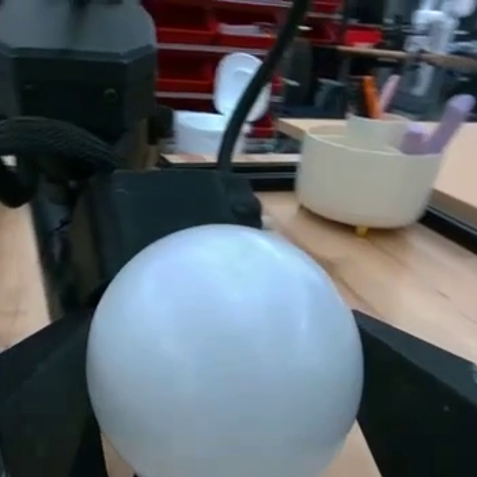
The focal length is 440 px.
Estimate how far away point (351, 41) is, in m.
3.278
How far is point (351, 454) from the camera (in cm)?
22.3
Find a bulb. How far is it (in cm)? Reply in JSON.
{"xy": [223, 352], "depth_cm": 7.8}
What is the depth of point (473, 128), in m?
0.936
